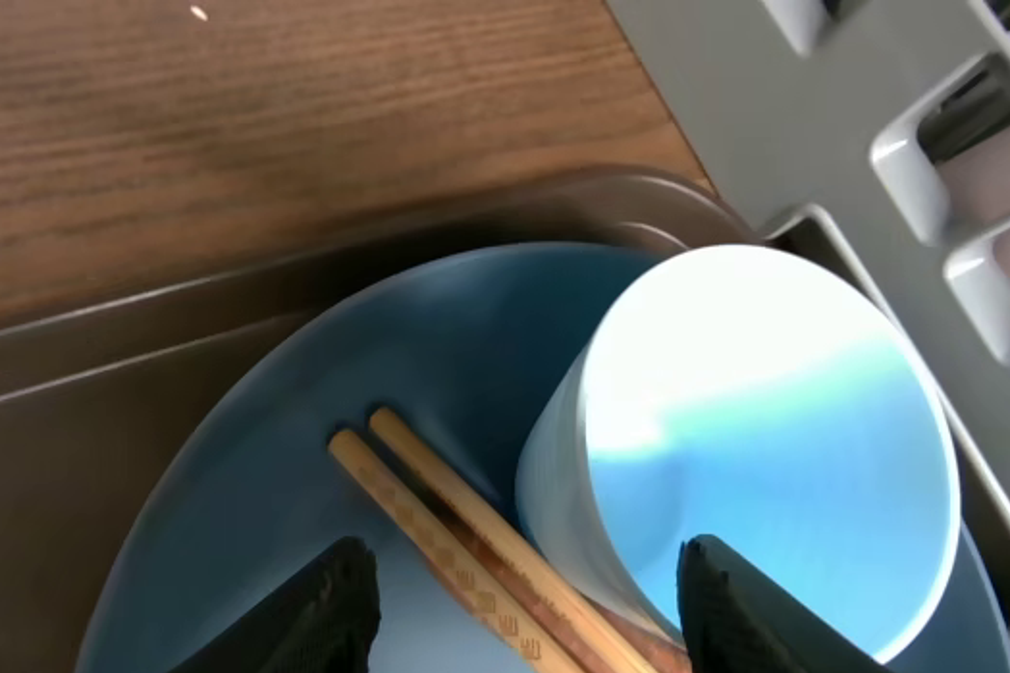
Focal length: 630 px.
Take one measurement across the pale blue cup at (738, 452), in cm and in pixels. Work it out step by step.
Physical size ≈ 7.6 cm
Edges: (580, 357), (947, 577)
Apparent size = sqrt((947 - 580)^2 + (577 - 357)^2) = 428 px
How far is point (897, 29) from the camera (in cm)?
16.6
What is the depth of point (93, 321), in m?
0.17
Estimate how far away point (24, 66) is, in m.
0.19
